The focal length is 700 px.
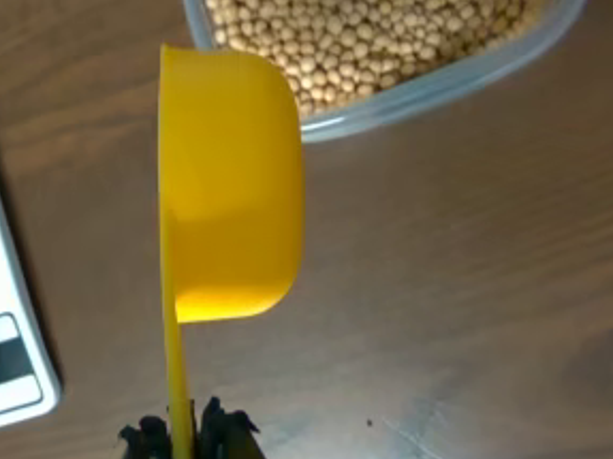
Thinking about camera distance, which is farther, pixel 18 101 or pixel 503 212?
pixel 18 101

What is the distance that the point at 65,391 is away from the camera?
15.33 inches

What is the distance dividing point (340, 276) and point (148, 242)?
10.8 cm

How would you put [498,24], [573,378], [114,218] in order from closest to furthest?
[498,24], [573,378], [114,218]

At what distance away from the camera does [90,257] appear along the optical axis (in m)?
0.39

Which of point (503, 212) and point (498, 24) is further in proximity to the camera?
point (503, 212)

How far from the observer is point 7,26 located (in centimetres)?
39.6

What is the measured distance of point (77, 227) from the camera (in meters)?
0.39

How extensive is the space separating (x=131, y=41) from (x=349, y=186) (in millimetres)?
149

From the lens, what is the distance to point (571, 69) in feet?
1.19

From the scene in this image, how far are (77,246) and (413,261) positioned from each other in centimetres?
18.7

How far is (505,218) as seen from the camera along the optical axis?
36.6 centimetres

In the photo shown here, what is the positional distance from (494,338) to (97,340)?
212mm

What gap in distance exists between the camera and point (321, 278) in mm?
375

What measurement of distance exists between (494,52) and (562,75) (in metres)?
0.08

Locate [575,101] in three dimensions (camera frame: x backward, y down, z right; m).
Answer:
(-0.363, -0.062, 0.126)

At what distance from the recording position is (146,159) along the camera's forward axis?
0.39 metres

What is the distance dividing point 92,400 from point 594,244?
275mm

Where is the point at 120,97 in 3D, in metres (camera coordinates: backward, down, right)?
(-0.388, -0.076, -0.107)

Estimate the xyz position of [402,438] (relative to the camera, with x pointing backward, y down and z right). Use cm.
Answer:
(-37.0, 10.7, 4.7)

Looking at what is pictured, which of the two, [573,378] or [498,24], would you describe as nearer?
[498,24]

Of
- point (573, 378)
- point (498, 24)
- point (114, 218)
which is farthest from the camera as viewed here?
point (114, 218)

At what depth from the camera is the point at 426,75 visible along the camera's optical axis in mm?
302
